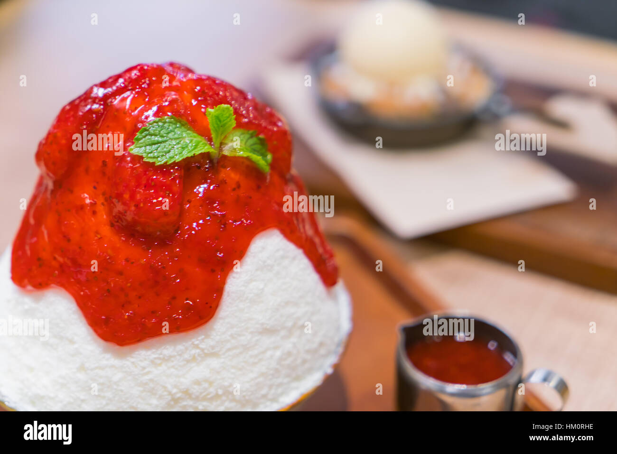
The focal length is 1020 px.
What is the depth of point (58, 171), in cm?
38.0
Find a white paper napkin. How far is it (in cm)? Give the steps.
Location: (417, 172)
Edges: (265, 93), (568, 199)
Apparent size = √((568 − 265)² + (199 − 93)²) = 321 px
True size ≈ 19.8 cm
Depth = focal length × true size ÷ apparent size = 1020 × 19.8 ÷ 321 = 62.9 cm
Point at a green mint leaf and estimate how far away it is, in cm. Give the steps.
Location: (169, 141)
Edges: (135, 141), (211, 145)
Apparent size = √((211 − 135)² + (145 − 141)²) = 76 px
True size ≈ 2.7 cm
Depth = focal length × true size ÷ apparent size = 1020 × 2.7 ÷ 76 = 36.2 cm
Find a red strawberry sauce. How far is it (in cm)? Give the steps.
Location: (137, 201)
Edges: (12, 270), (290, 147)
Apparent size = √((290 − 12)² + (270 − 147)²) = 304 px
True size ≈ 11.2 cm
Depth = focal length × true size ÷ apparent size = 1020 × 11.2 ÷ 304 = 37.6 cm
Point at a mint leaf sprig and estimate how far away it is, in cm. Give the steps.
Location: (191, 143)
Edges: (135, 139), (266, 143)
Apparent size = √((266 − 135)² + (143 − 139)²) = 131 px
True size ≈ 4.7 cm
Depth = focal length × true size ÷ apparent size = 1020 × 4.7 ÷ 131 = 36.6 cm
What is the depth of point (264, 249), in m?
0.383
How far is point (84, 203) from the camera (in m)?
0.373
